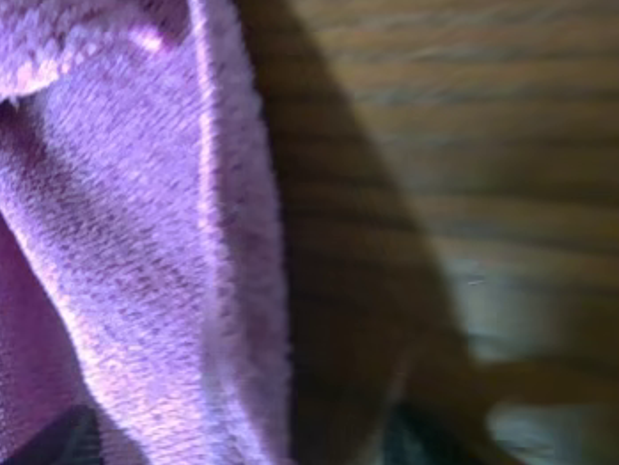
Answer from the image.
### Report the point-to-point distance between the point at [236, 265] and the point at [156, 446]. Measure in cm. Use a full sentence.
Going straight from the point at [236, 265] to the point at [156, 446] covers 5.3 cm.

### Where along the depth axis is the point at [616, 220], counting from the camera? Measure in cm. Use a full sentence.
Relative to the camera, the point at [616, 220] sits at a depth of 8.1 cm.

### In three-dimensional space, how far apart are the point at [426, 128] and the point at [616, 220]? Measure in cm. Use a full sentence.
Going straight from the point at [426, 128] to the point at [616, 220] covers 2.9 cm.

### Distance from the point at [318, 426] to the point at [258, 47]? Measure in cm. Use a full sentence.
The vector from the point at [258, 47] to the point at [318, 426] has a length of 7.2 cm.

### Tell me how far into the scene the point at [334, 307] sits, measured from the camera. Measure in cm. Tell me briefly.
The depth at the point at [334, 307] is 10.4 cm.

